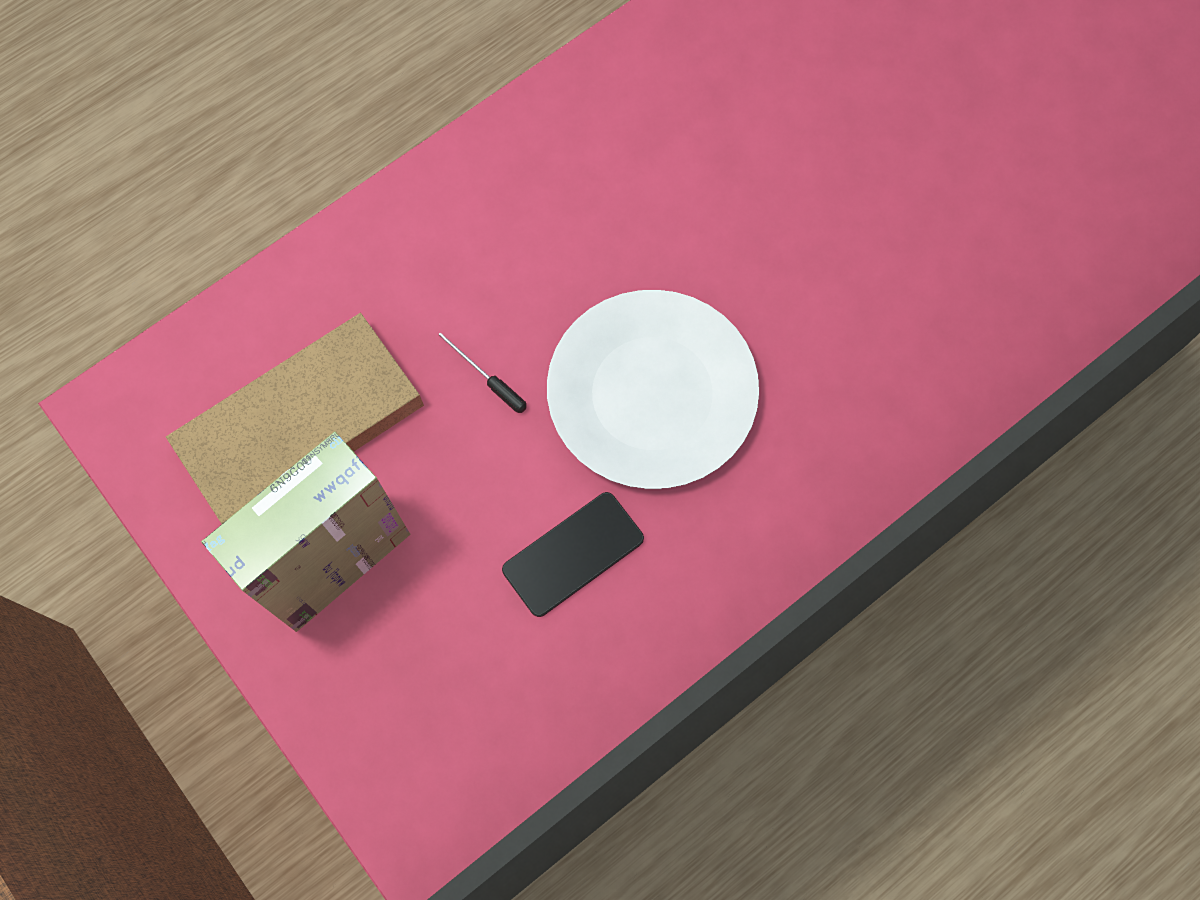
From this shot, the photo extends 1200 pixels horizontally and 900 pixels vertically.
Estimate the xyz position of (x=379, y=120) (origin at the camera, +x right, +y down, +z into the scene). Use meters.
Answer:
(-0.397, -0.593, 2.394)

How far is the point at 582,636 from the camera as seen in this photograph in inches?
56.76

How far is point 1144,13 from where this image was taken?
5.495ft

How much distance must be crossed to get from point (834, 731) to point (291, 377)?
1.04 metres

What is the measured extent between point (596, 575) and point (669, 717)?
0.23 meters

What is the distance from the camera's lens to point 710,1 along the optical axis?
1.69 m

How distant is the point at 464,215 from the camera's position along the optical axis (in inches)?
62.96

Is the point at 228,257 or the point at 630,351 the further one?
the point at 228,257

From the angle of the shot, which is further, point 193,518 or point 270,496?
point 193,518

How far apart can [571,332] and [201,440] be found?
431 millimetres

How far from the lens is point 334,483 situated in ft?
4.16

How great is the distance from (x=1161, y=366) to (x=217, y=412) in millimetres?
1563

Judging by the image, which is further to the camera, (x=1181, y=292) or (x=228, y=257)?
(x=228, y=257)

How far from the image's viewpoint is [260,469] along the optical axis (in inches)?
57.68

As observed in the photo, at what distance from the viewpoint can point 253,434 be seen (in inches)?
58.17

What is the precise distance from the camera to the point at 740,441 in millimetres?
1483

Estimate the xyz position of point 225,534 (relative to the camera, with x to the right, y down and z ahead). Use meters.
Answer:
(-0.353, 0.080, 1.252)
